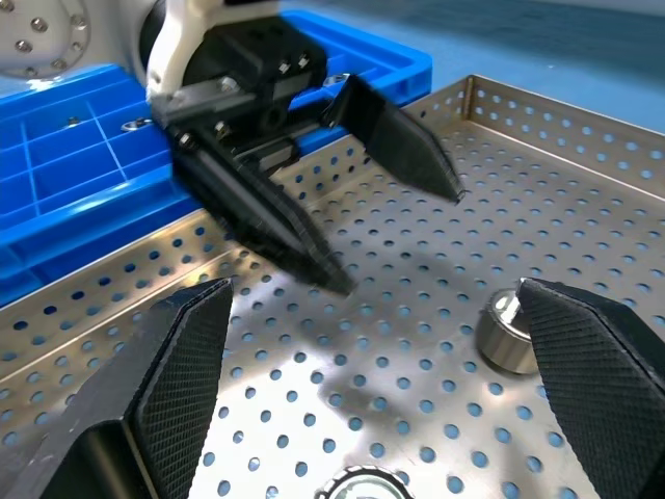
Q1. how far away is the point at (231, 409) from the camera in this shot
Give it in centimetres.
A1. Approximately 19.7 centimetres.

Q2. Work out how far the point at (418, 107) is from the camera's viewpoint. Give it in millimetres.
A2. Approximately 316 millimetres.

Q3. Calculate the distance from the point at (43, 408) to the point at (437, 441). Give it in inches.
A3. Approximately 7.7 inches.

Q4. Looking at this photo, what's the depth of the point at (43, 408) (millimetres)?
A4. Approximately 208 millimetres.

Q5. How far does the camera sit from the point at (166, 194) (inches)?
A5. Approximately 10.0 inches.

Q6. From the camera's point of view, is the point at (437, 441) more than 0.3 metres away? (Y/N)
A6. N.

